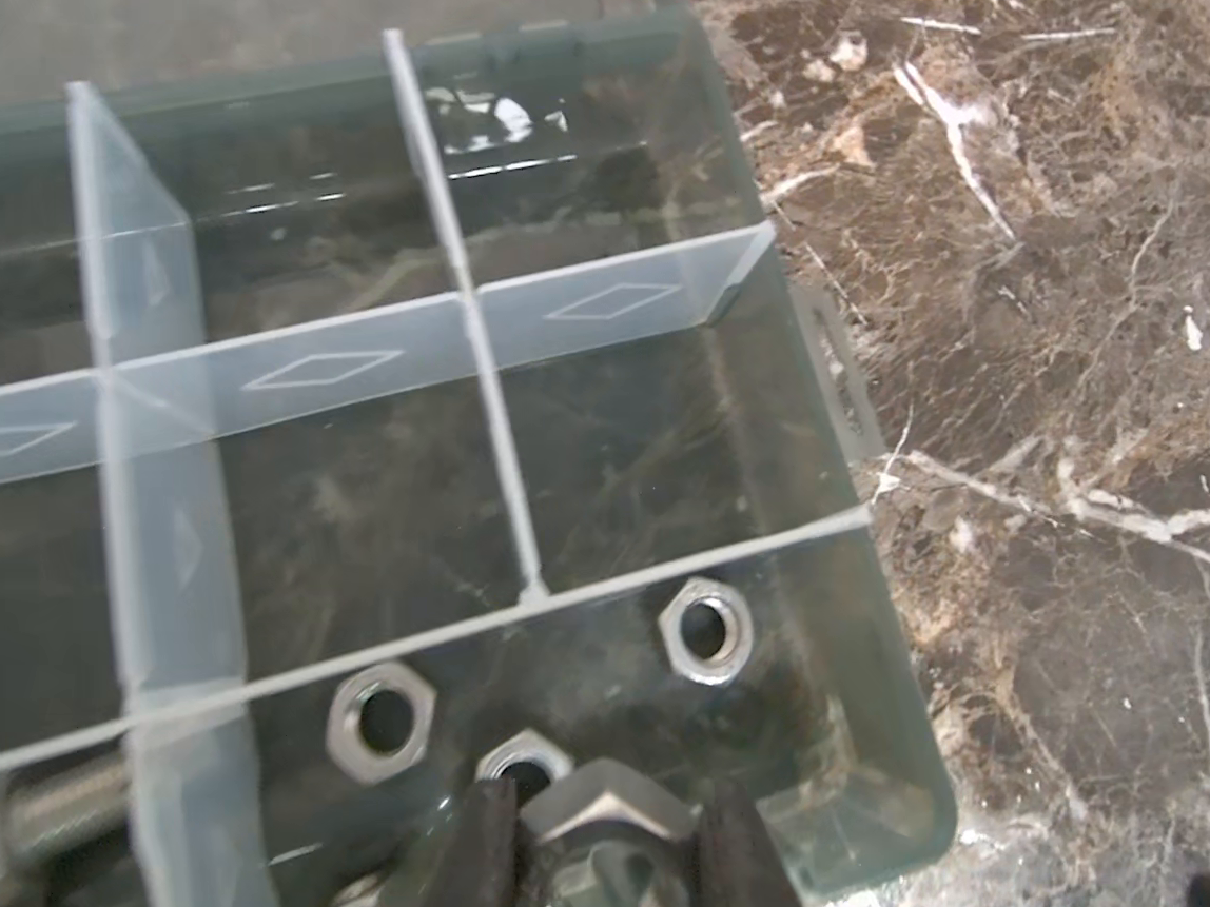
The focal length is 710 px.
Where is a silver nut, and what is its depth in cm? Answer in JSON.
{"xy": [707, 607], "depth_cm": 19.7}
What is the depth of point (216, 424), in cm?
18.2
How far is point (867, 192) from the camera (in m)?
0.239
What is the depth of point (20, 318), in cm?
19.4
